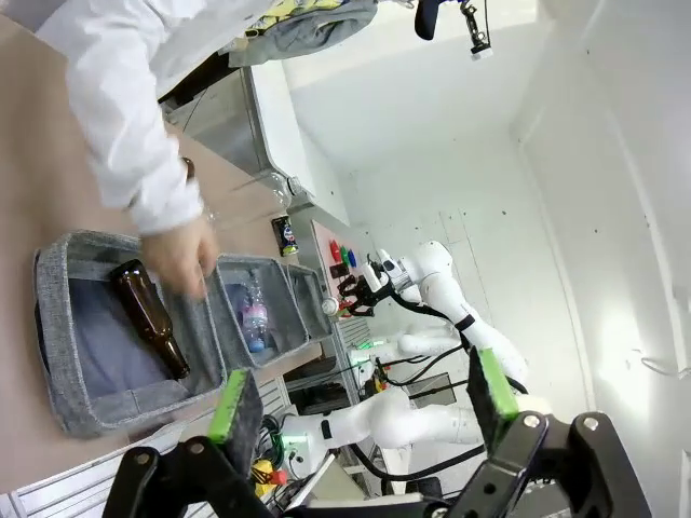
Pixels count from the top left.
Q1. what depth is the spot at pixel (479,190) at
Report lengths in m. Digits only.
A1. 3.44

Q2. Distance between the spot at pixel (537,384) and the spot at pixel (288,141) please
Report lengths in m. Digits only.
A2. 3.26

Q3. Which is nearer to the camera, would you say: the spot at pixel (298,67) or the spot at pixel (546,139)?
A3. spot at pixel (298,67)

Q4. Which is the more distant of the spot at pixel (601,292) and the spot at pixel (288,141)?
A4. spot at pixel (601,292)

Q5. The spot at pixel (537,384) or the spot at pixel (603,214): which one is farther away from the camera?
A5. spot at pixel (537,384)

